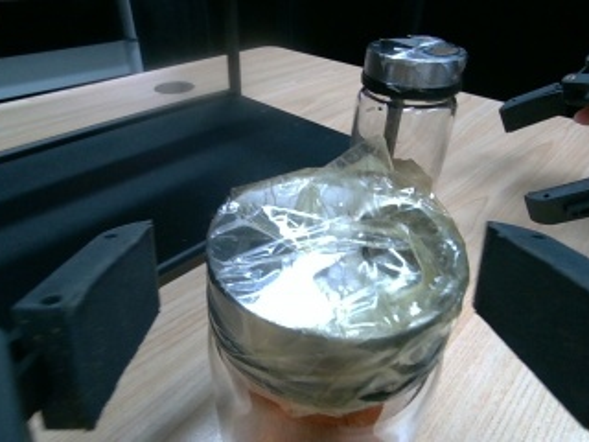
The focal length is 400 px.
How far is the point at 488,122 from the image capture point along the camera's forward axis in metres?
0.511

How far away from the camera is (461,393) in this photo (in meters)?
0.207

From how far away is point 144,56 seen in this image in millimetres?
1632

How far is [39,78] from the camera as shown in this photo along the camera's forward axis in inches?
55.13

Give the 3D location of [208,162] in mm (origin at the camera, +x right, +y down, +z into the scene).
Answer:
(-82, -55, 376)

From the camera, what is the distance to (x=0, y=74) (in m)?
1.335

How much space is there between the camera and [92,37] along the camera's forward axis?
4.817 ft

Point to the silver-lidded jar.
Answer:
(411, 98)

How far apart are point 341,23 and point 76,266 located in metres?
1.482

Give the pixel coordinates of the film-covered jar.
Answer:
(337, 277)

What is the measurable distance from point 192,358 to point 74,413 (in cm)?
14.5

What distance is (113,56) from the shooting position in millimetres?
1496

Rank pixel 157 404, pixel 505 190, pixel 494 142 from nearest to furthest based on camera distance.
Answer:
pixel 157 404
pixel 505 190
pixel 494 142

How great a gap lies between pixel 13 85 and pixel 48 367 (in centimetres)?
169.7

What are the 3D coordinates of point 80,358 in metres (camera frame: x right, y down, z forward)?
(-0.039, 0.025, 0.070)

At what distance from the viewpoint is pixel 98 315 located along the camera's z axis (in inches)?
2.95

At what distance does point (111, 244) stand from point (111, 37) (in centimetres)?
172.6

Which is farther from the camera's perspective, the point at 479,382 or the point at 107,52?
the point at 107,52

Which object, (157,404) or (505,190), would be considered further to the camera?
(505,190)
